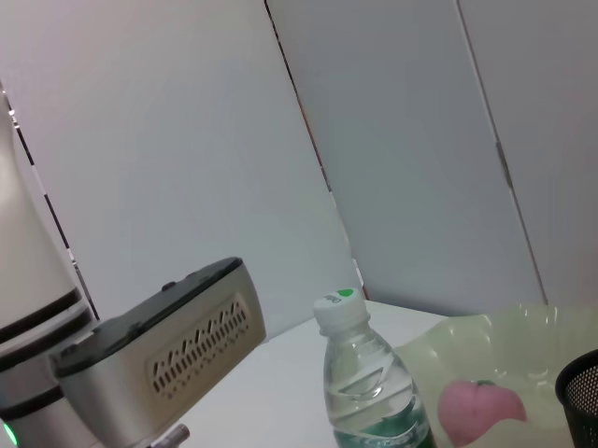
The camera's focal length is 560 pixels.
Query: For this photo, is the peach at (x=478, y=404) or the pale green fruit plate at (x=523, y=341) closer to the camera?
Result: the peach
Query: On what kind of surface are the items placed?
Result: A plain white surface.
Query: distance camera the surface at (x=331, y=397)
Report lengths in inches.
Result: 14.0 inches
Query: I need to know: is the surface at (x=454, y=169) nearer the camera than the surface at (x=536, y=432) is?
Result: no
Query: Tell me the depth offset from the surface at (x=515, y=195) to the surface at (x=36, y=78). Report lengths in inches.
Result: 7.6 inches
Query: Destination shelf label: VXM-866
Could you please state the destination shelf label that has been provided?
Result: The destination shelf label is VXM-866.
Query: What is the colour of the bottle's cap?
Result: The bottle's cap is white with a green mark on top.
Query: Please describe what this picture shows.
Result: The picture shows a clear plastic bottle, a pink peach-like item on a pale green wavy-edged plate, and part of a black mesh container, with robotic equipment visible on the left.
